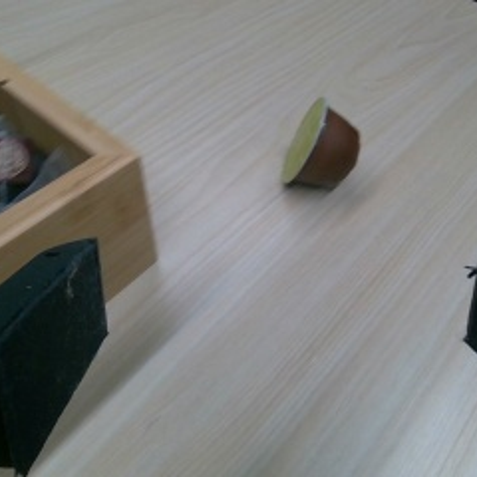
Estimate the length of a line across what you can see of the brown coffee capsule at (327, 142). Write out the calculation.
Physical size ≈ 4.2 cm
Edges: (307, 184), (341, 116)
Size in the image = √((341 - 307)² + (184 - 116)²) = 76 px
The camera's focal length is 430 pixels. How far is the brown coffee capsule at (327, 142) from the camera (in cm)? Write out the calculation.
Distance = focal length · physical size / size in the image = 430 · 4.2 / 76 = 23.8 cm
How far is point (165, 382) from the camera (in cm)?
19.0
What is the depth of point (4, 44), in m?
0.342
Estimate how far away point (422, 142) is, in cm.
30.3
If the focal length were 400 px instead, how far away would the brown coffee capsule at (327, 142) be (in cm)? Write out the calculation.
Distance = focal length · physical size / size in the image = 400 · 4.2 / 76 = 22.1 cm
